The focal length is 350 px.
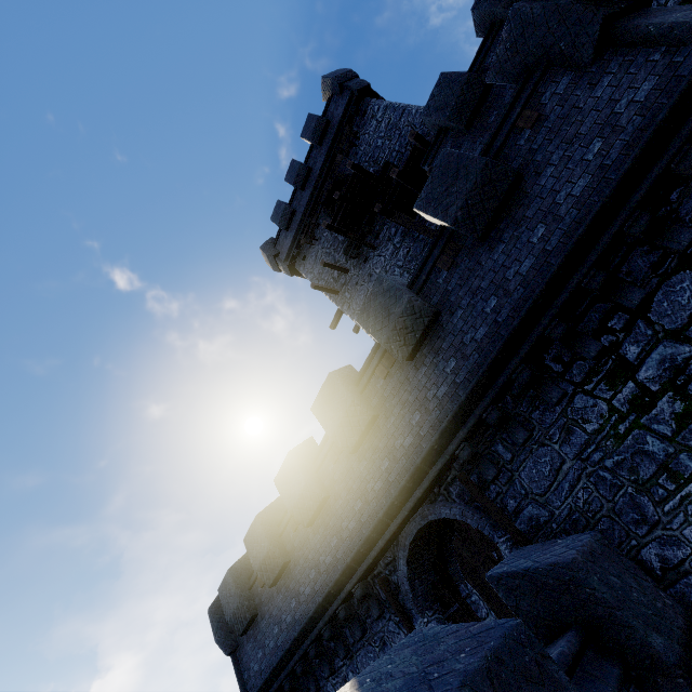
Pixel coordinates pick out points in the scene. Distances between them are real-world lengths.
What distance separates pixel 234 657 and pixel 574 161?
710 inches

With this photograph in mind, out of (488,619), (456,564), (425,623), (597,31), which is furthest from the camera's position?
(456,564)

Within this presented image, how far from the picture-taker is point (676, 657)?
3699 mm

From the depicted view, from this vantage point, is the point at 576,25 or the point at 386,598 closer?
the point at 576,25

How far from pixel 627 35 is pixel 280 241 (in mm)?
18613

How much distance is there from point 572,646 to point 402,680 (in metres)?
2.41

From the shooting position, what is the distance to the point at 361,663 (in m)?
9.09

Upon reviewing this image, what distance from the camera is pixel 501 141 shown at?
22.8ft

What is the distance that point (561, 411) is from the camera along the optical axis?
6262 mm

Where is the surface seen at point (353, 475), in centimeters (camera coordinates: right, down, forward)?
(19, 345, 925)

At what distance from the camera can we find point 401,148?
1577 centimetres

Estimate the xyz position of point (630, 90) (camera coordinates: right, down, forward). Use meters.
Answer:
(4.55, -4.09, 5.53)

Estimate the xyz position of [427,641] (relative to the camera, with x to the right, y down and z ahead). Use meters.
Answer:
(0.82, 2.98, 3.49)

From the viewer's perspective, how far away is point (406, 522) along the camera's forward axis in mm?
8266

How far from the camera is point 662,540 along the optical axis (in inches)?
203

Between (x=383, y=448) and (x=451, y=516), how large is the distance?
2085mm

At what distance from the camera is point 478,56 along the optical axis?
35.4 ft

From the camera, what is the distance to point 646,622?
397cm

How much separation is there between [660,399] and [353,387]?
20.2 ft

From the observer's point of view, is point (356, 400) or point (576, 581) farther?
point (356, 400)

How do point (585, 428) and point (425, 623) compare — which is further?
point (425, 623)

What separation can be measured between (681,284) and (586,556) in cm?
423

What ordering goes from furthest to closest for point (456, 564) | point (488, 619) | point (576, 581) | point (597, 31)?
point (456, 564) > point (488, 619) > point (597, 31) > point (576, 581)
